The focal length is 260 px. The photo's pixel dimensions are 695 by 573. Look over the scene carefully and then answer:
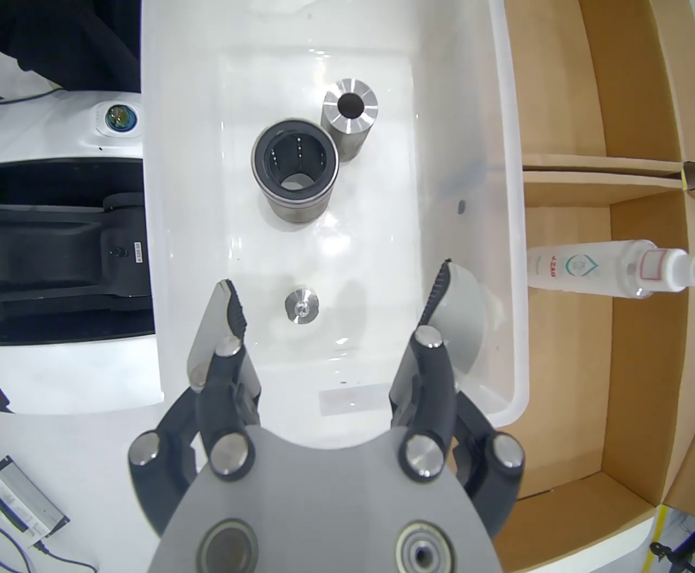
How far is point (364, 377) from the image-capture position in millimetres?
231

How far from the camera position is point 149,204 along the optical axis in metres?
0.119

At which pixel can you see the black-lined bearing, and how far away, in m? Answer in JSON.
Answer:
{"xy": [294, 170], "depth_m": 0.211}

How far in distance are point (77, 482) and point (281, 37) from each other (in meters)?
1.230

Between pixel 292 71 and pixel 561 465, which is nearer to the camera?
pixel 292 71

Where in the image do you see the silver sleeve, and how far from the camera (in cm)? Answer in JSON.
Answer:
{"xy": [348, 115], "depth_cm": 17.5}

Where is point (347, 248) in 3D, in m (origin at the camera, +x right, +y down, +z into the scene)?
(0.006, -0.025, 0.227)

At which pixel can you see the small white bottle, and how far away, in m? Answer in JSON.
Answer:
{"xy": [601, 267], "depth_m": 0.166}

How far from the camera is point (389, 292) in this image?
0.770ft

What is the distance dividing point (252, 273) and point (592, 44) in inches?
16.73

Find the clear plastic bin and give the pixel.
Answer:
[504,161]

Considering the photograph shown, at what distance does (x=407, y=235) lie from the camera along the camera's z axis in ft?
0.766

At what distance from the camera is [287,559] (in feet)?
0.139

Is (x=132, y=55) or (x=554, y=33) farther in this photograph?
(x=132, y=55)

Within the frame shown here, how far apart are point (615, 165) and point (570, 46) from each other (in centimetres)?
17.0

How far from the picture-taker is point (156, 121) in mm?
118

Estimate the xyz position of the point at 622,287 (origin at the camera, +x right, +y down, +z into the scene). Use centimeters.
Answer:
(18.7, 0.7, 15.8)

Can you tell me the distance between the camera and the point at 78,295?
47.4 centimetres

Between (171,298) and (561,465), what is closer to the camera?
(171,298)

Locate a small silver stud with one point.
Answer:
(303, 305)

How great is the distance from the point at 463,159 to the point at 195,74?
21.7 centimetres

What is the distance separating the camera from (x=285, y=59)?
0.211m
